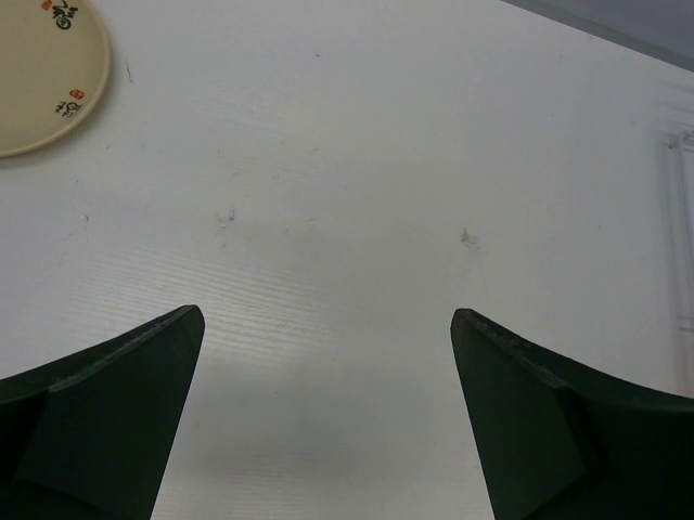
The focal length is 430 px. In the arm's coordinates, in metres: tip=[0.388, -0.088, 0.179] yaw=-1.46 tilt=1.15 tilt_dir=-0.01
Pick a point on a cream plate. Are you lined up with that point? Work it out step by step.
Cream plate: pixel (54, 40)
Spot straight below the gripper: (273, 344)
Gap right in the image ~ -0.166 m
Gap up in the image ~ 0.207 m
Image right, in the arm's axes = (cos(yaw), sin(yaw)) = (cos(-1.46), sin(-1.46)) = (0.111, -0.994)
Image up, in the arm's axes = (-sin(yaw), cos(yaw)) = (0.994, 0.111)
Move = gap right * image right + gap up * image up = -0.166 * (0.111, -0.994) + 0.207 * (0.994, 0.111) = (0.187, 0.188) m
Target = tip + move = (0.388, -0.088) + (0.187, 0.188) = (0.575, 0.100) m
Distance to move = sqrt(0.187**2 + 0.188**2) = 0.265 m
Lined up (within 0.02 m)? 0.265 >= 0.02, so no
